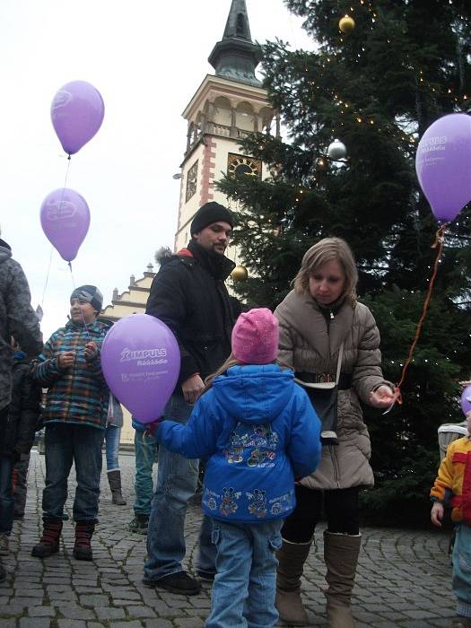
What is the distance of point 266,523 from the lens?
2.46 m

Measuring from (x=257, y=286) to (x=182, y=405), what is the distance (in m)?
4.85

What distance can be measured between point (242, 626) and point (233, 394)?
84cm

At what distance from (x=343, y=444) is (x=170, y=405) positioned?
3.13ft

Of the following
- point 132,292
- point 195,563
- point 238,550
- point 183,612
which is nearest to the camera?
point 238,550

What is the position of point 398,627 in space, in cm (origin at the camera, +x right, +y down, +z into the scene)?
(78, 149, 301)

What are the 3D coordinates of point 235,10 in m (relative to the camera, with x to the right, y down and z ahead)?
(0.00, -19.48, 40.69)

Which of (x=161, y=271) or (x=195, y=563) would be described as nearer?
(x=161, y=271)

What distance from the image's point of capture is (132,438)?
3616 cm

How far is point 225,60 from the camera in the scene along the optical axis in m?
37.9

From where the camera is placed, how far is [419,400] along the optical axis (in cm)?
693

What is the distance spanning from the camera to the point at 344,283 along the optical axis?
3133 millimetres

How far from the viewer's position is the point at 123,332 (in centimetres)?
283

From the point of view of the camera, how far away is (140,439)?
18.6ft

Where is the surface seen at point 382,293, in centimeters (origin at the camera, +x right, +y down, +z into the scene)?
(183, -25, 789)

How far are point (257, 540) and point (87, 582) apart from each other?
1.34 metres

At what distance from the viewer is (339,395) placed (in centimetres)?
310

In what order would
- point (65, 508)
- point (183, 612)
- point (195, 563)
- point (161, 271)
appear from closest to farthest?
point (183, 612)
point (161, 271)
point (195, 563)
point (65, 508)

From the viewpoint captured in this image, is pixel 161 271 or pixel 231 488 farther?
pixel 161 271

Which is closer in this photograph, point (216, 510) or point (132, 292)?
point (216, 510)

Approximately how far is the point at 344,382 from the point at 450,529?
432 centimetres

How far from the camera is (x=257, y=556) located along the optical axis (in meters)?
2.48

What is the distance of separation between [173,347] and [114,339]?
0.89ft
